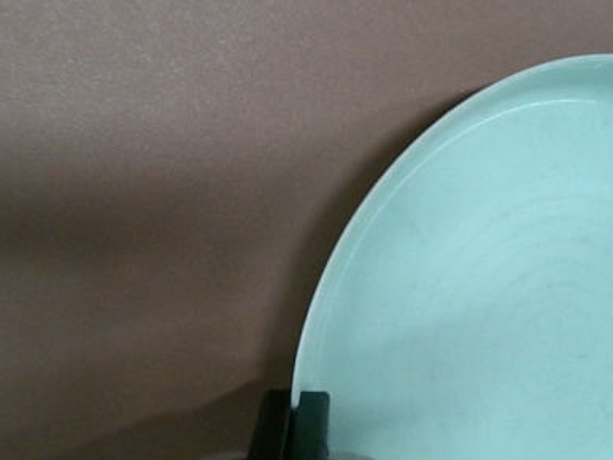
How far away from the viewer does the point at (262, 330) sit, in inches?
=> 6.4 in
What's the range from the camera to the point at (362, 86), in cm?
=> 15.9 cm
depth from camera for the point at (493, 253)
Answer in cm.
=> 17.1 cm
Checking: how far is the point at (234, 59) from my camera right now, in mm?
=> 148 mm
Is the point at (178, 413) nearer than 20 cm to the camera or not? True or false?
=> true
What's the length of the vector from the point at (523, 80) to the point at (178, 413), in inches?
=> 4.8 in
